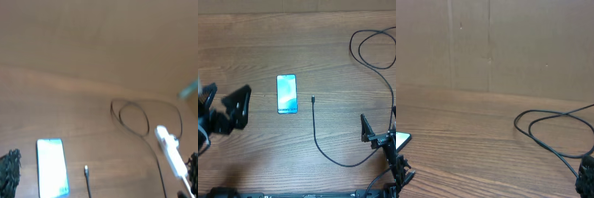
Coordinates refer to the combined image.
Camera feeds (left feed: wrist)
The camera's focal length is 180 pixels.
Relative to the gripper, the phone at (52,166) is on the left.
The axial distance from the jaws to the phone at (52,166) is 11.3 inches.
